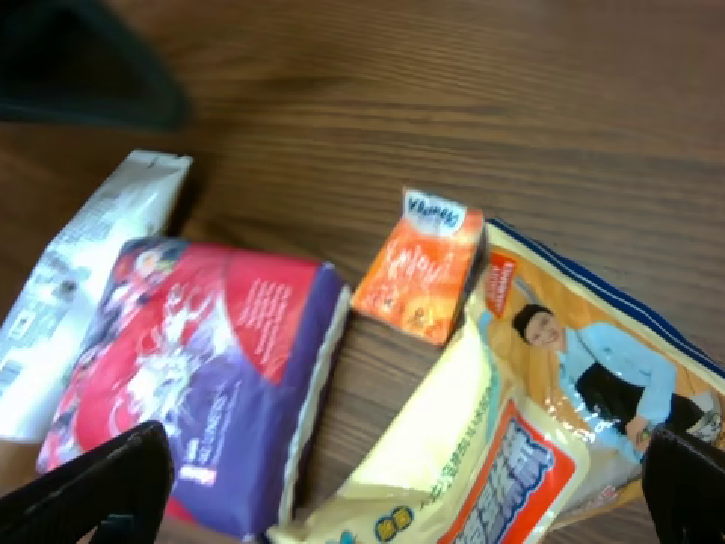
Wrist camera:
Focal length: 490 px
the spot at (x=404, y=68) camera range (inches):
13
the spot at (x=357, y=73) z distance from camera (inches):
13
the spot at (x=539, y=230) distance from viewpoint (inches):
11
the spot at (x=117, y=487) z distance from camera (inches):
3
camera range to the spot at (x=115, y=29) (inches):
7
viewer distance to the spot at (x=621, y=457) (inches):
7
